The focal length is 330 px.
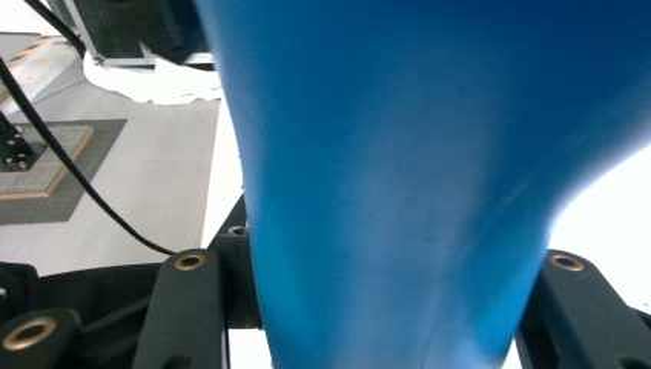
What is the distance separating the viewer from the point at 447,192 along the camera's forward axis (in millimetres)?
47

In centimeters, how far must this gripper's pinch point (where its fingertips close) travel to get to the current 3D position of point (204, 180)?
120.4

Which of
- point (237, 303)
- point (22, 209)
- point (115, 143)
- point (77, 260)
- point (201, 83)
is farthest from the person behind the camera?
point (201, 83)

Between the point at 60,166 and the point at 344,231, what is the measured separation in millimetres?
1557

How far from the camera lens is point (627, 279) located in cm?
23.1

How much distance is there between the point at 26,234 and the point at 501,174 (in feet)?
4.558

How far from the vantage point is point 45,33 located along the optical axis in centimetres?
224.4

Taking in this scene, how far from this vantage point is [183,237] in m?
1.054

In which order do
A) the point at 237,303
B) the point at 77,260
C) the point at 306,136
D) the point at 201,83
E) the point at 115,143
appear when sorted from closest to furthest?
the point at 306,136 → the point at 237,303 → the point at 77,260 → the point at 115,143 → the point at 201,83

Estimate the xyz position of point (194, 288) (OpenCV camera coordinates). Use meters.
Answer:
(-0.027, 0.021, 0.068)

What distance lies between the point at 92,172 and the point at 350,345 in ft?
4.873

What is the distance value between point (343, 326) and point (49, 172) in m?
1.541

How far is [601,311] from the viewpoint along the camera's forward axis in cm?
6.0

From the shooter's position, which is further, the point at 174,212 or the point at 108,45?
the point at 108,45

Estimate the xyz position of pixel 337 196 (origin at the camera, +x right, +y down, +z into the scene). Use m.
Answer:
(0.002, 0.002, 0.049)

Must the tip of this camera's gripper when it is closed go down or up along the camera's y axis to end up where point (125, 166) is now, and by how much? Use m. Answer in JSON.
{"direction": "up", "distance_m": 0.073}

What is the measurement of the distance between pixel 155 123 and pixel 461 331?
165.1 centimetres

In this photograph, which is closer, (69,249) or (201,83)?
(69,249)

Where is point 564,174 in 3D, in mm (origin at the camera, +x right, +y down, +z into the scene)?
(34, -1, 47)

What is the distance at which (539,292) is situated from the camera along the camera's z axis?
0.069 m

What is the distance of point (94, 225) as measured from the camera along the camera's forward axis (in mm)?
1073

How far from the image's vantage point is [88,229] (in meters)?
1.059

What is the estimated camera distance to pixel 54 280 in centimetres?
39.0

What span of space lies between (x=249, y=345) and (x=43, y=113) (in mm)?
1909

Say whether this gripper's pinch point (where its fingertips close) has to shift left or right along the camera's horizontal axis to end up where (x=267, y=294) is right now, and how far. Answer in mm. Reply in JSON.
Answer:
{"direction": "left", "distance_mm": 21}

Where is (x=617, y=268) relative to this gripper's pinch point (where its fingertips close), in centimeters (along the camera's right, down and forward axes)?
(20.0, 5.4, 12.4)

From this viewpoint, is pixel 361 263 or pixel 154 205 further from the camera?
pixel 154 205
